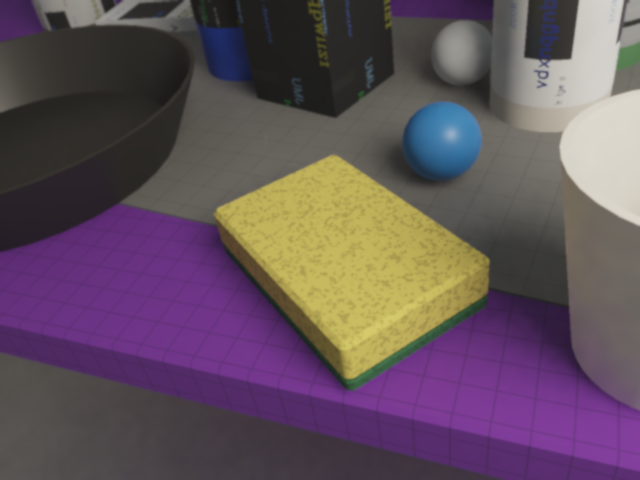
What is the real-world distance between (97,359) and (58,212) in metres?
0.09

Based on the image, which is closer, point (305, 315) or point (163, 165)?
point (305, 315)

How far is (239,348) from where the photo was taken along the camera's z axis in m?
0.25

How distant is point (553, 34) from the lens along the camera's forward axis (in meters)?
0.30

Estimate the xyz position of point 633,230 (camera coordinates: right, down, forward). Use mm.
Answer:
(78, -2, 151)

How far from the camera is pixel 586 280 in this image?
18.2 centimetres

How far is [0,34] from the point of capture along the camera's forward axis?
628mm

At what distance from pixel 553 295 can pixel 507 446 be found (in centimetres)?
7.0

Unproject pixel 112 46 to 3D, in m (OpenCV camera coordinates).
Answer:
(-0.155, -0.145, 0.451)

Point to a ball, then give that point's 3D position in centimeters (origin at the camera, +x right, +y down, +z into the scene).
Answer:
(441,141), at (5.8, -4.7, 28.8)

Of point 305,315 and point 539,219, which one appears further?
point 539,219

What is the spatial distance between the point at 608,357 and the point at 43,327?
232 millimetres

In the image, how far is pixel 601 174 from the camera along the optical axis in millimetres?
206

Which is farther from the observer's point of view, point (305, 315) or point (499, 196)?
point (499, 196)

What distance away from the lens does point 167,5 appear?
0.58 meters

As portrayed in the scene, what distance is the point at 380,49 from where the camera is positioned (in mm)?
399

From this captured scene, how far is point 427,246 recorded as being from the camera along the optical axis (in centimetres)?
23.8

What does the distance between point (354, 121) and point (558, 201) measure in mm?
140
